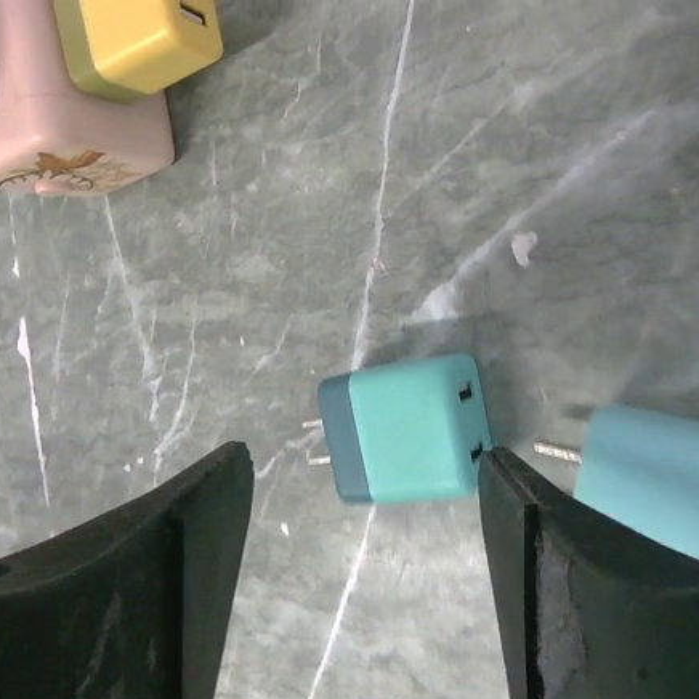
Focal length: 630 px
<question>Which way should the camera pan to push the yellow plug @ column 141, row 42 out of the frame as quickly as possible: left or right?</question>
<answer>right</answer>
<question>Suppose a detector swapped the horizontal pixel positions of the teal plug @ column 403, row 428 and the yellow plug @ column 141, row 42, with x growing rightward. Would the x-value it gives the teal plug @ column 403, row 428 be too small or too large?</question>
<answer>too small</answer>
